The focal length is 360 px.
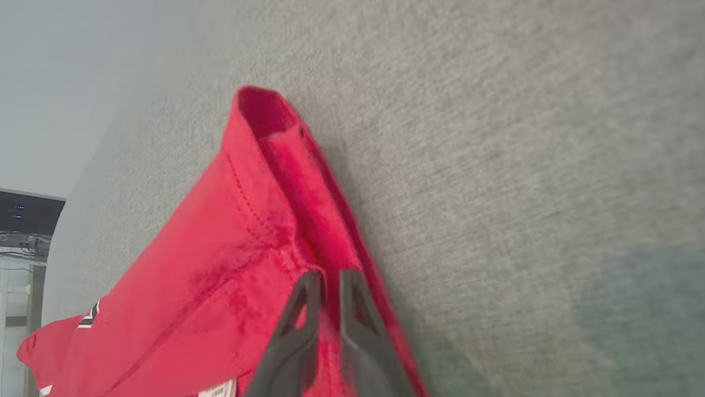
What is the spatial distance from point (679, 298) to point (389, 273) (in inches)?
2.65

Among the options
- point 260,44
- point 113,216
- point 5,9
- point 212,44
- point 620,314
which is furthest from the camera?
point 5,9

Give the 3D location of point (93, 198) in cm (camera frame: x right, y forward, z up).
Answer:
(-30.7, 40.4, 0.2)

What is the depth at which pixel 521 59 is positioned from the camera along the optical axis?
105 mm

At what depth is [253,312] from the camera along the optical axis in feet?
0.417

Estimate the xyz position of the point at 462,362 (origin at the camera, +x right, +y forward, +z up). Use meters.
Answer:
(0.029, 0.094, -0.044)

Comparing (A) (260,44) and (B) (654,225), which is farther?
(A) (260,44)

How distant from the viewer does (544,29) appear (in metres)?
0.103

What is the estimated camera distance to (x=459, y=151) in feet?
0.358

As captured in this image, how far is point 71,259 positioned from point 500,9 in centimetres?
51.6

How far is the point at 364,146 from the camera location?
0.132 meters

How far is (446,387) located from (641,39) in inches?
3.77

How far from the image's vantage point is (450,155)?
11.1cm

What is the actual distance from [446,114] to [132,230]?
0.257 meters

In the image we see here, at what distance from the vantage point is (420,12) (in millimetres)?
131

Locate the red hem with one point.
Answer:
(287, 202)

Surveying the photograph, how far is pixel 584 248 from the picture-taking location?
85 millimetres

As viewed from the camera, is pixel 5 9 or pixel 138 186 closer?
pixel 138 186
